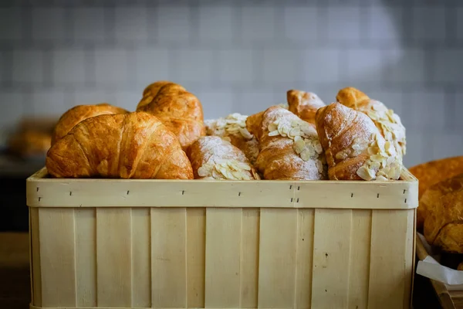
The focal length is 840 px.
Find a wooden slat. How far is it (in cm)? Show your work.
Position in the image: (113, 257)
Opposite edges: (113, 208), (114, 306)
Size in the image = sqrt((114 - 113)**2 + (306 - 208)**2) = 98 px
Physical size ~ 10.1 cm
Distance = focal length * physical size / size in the image = 840 * 10.1 / 98 = 86.6 cm
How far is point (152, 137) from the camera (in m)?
0.874
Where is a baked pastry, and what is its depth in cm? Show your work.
Position in the image: (119, 149)
Opposite edges: (49, 151), (186, 155)
Size in the image = sqrt((186 - 49)**2 + (155 - 151)**2) = 137 px
Physical size ~ 14.2 cm
Distance = focal length * physical size / size in the image = 840 * 14.2 / 137 = 87.1 cm
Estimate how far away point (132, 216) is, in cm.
86.1
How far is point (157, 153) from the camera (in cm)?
86.9
